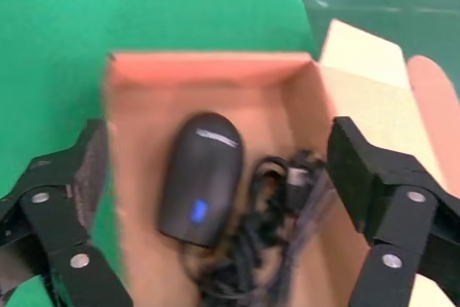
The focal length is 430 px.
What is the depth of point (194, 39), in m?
0.40
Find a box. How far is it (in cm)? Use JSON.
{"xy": [279, 91], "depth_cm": 38.0}
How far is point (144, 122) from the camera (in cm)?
33.2
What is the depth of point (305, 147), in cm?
35.4
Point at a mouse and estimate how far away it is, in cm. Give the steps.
Pixel: (206, 154)
Edge pixels: (187, 242), (217, 113)
Span in pixels = √((217 − 187)² + (242 − 113)²) = 132 px
True span ≈ 9.6 cm
Depth = focal length × true span / span in pixels = 430 × 9.6 / 132 = 31.3 cm
